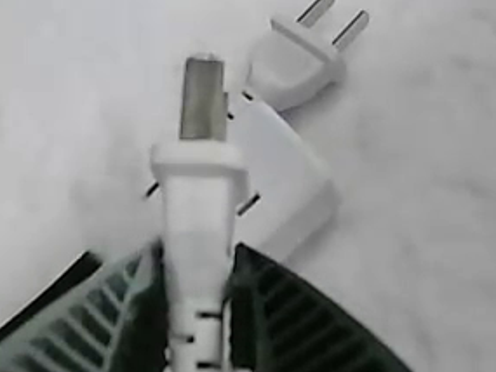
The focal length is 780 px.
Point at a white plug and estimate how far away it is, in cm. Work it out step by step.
Pixel: (296, 63)
Endpoints: (272, 30), (344, 75)
Span in the image = √((344 - 272)² + (75 - 30)²) = 85 px
True span ≈ 2.3 cm
Distance = focal length × true span / span in the image = 780 × 2.3 / 85 = 21.1 cm
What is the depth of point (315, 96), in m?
0.208
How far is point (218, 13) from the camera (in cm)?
23.1
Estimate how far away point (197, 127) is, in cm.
12.8
